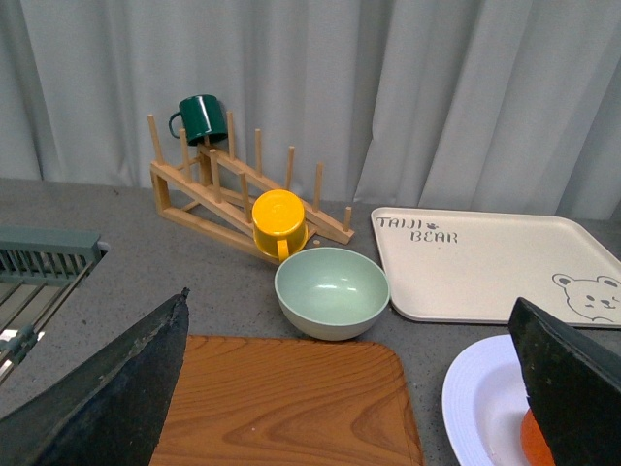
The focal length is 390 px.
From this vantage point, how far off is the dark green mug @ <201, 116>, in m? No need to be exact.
0.64 m.

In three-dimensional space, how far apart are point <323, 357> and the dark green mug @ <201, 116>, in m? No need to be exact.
0.44 m.

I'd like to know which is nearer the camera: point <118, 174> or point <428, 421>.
Point <428, 421>.

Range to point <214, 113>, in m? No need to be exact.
0.65 m.

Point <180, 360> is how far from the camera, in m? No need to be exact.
0.09 m.

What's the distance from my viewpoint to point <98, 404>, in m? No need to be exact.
0.06 m.

